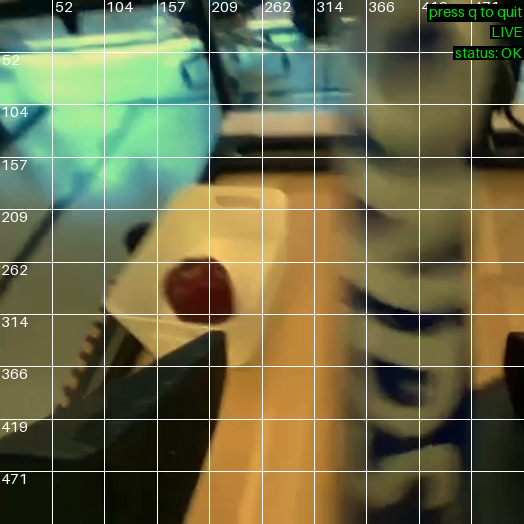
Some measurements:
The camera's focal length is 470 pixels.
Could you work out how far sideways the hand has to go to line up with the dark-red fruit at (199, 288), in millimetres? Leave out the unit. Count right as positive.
-126
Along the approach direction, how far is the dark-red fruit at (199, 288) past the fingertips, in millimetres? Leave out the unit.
320
